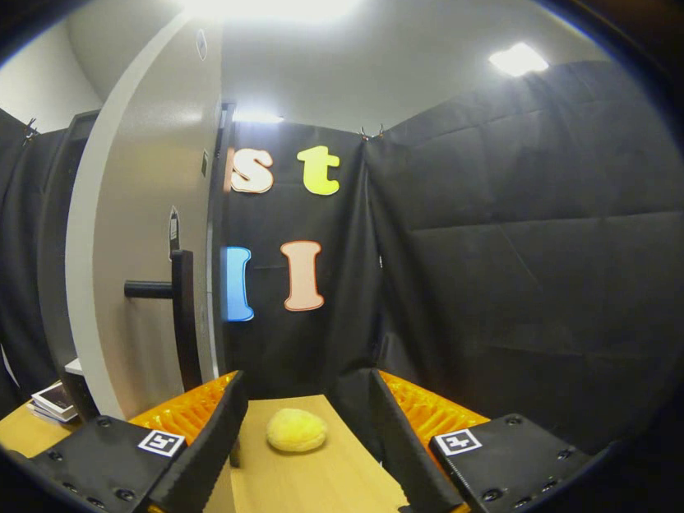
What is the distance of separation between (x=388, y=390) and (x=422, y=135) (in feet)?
3.06

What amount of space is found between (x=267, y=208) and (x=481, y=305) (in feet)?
2.48

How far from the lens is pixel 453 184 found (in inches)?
27.81

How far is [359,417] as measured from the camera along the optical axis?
83.5 cm

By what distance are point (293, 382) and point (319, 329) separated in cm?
25.0

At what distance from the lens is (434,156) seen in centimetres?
76.6

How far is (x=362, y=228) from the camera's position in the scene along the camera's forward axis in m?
1.00

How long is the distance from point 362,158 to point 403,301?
69.7cm

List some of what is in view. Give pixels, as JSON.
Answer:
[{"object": "door", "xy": [142, 233]}]

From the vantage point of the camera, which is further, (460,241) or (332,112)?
(332,112)

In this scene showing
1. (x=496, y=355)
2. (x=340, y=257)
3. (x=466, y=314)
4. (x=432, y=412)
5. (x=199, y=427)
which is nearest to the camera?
(x=199, y=427)

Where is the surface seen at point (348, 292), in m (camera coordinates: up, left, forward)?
(-0.148, -0.027, 0.959)

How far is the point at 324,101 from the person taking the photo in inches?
47.69

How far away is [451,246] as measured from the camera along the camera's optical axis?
27.62 inches

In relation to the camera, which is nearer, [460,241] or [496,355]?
[496,355]

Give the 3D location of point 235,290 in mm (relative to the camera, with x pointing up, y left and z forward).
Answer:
(-122, 333, 775)

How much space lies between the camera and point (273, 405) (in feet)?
2.22

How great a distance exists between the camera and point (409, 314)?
824mm
